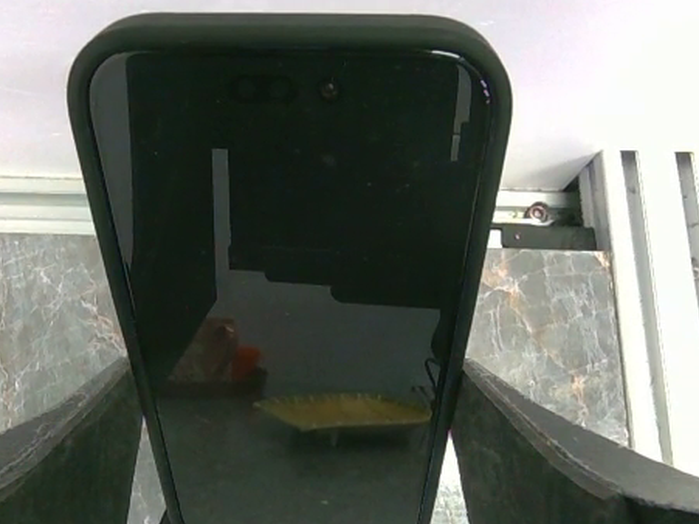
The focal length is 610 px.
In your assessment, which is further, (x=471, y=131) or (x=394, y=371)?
(x=394, y=371)

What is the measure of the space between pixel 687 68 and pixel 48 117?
11.78 inches

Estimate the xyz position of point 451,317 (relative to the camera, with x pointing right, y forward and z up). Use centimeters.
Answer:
(2.1, 12.8, -1.2)

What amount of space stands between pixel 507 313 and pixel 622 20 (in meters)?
0.138

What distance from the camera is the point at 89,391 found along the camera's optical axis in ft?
0.383

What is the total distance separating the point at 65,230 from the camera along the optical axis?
12.14 inches

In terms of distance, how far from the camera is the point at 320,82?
0.100m

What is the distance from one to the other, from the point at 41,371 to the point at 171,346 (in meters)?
0.193

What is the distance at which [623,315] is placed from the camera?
1.024 ft

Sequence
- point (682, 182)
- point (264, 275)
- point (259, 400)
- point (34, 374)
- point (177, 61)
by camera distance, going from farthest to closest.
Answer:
1. point (682, 182)
2. point (34, 374)
3. point (259, 400)
4. point (264, 275)
5. point (177, 61)

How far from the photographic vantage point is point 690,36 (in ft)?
0.826

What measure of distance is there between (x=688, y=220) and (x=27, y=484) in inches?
13.39

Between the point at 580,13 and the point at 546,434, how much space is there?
0.192 metres

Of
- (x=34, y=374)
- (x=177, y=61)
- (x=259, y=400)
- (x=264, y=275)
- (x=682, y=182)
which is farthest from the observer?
(x=682, y=182)

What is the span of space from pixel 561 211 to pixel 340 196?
11.48 inches

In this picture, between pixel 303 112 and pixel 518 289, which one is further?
pixel 518 289

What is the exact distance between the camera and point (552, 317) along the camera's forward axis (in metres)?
0.310

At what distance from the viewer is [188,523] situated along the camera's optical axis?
6.69 inches

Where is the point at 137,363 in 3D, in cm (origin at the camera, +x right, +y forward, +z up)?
(-4.9, 13.5, -2.3)

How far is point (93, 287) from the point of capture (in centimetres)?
30.0

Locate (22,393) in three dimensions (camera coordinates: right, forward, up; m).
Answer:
(-0.159, 0.281, -0.064)

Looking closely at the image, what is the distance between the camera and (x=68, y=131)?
1.032 feet

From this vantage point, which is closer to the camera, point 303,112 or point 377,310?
point 303,112
